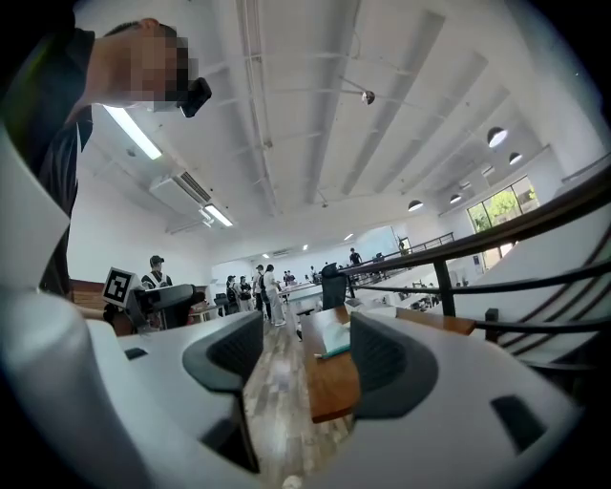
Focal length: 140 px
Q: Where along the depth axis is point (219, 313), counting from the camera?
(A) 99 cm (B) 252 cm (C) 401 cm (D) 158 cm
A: (C)
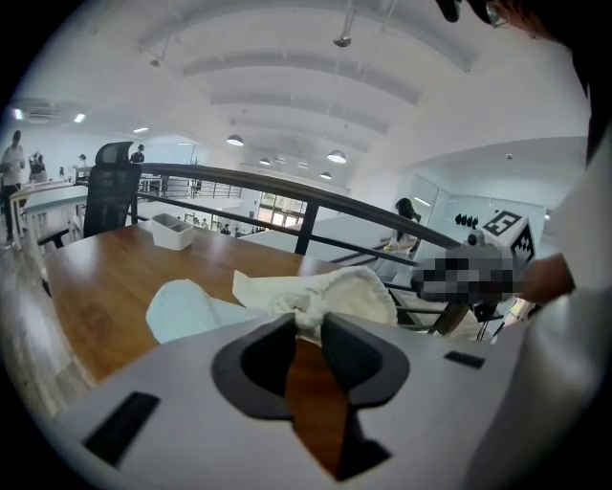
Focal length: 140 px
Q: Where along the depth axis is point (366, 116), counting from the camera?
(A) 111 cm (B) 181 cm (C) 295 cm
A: (C)
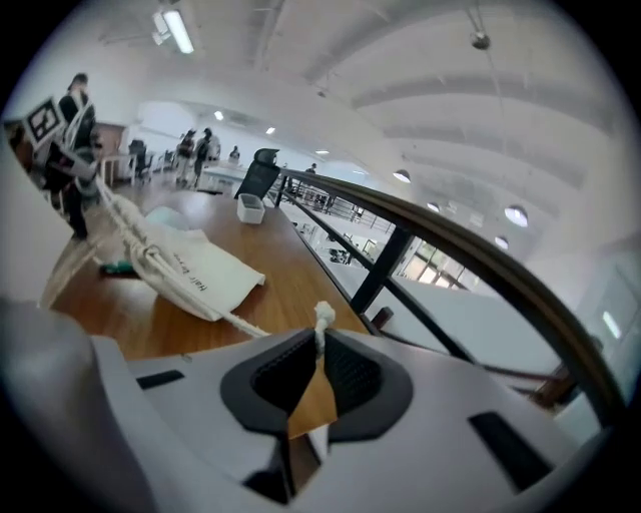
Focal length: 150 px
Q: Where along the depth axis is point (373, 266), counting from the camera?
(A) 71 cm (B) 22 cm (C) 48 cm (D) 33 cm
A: (C)
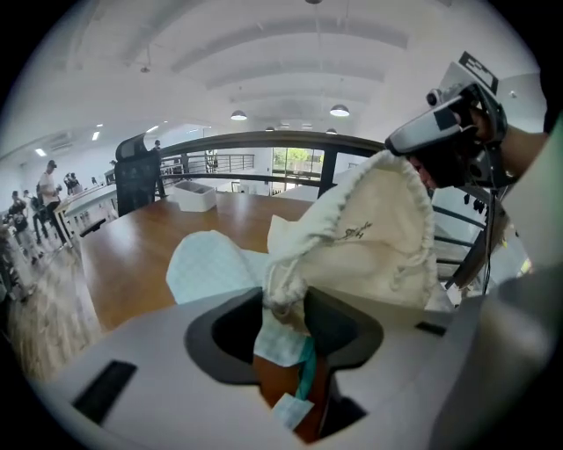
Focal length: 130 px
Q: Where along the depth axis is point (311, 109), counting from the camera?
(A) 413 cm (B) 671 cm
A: (A)
